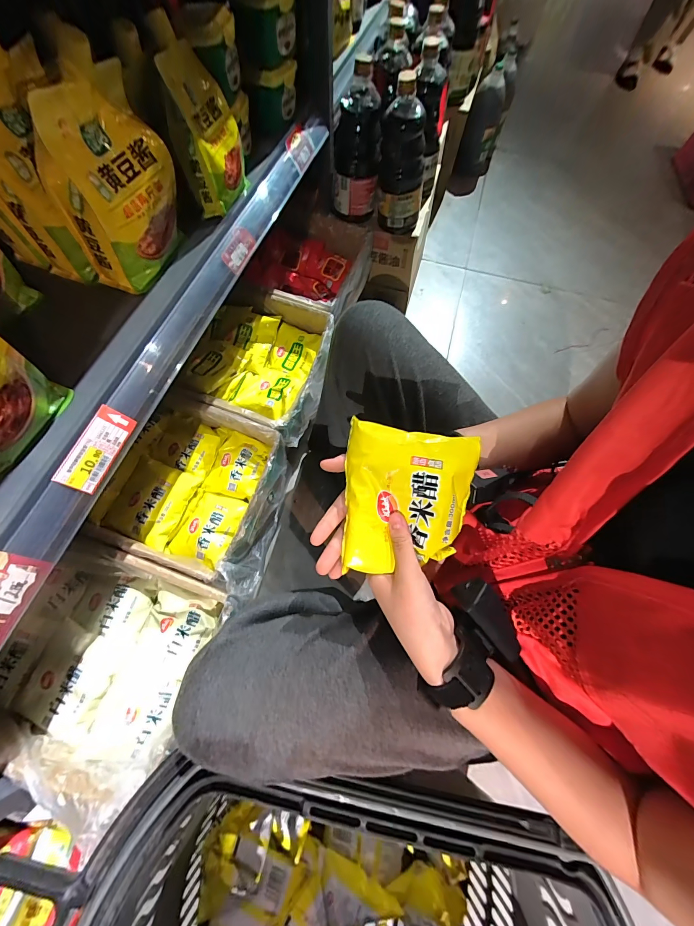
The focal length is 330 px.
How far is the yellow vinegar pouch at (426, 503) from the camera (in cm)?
29.5
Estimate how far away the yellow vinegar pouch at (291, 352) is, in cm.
73.1
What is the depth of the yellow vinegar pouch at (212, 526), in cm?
58.1
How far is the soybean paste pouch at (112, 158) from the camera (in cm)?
37.0
